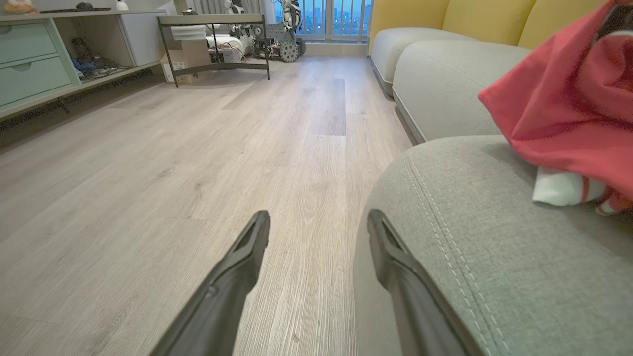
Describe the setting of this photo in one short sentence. It is a living room with a light wood-look floor.
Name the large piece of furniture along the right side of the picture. A sofa
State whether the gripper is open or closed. Open
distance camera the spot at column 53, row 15 Roughly 1156 mm.
